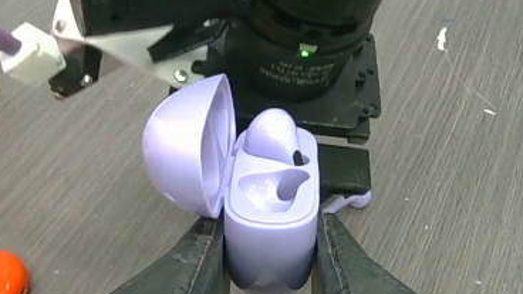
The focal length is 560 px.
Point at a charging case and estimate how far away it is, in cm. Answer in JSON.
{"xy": [199, 168], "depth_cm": 11.0}
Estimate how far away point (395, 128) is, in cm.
38.9
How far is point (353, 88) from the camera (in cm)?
26.3
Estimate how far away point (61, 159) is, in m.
0.413
